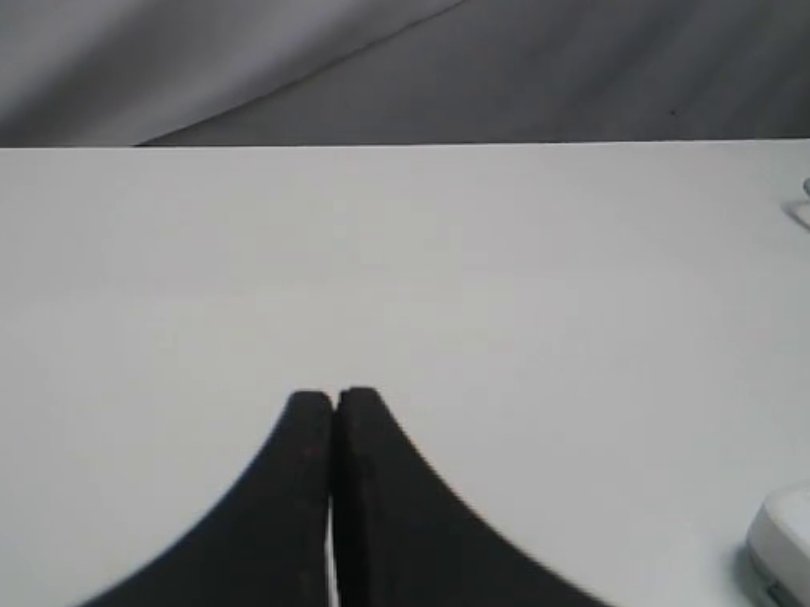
The power strip sits 10.3 in from the gripper's fingertips.
